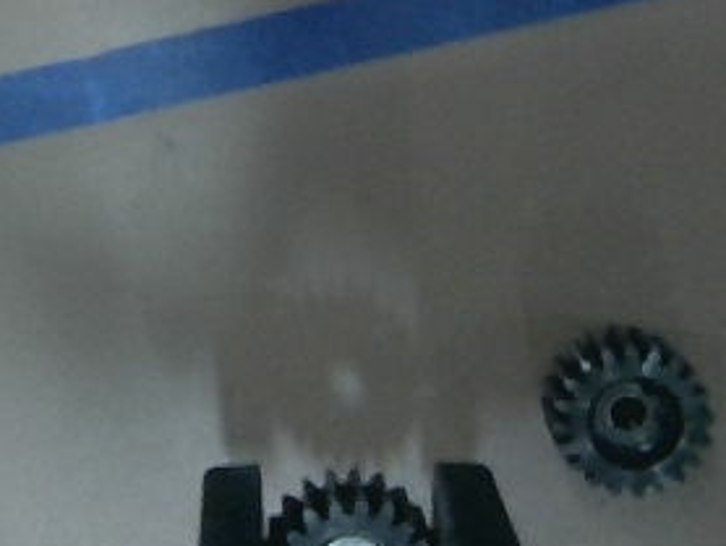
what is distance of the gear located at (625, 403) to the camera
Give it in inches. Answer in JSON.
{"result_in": 6.8}

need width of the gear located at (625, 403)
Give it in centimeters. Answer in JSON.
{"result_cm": 2.4}

